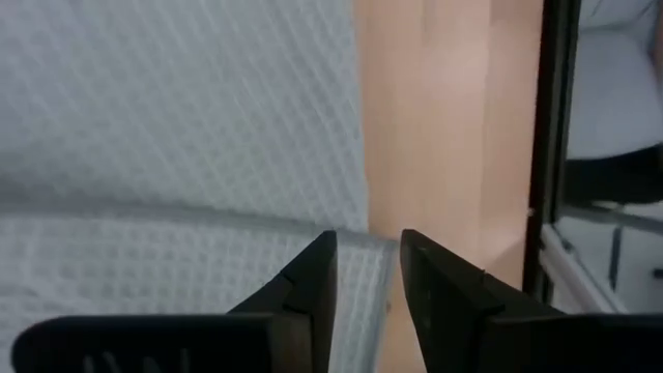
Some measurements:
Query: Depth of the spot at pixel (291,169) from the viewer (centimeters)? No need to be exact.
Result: 16 cm
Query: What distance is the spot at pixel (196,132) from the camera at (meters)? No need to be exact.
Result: 0.14 m
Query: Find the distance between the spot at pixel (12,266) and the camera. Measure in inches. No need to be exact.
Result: 5 in
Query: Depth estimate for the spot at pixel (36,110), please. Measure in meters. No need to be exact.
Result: 0.12 m
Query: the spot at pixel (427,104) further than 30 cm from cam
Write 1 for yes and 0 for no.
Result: 0
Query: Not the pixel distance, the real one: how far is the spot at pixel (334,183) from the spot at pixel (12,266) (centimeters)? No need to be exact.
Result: 13 cm
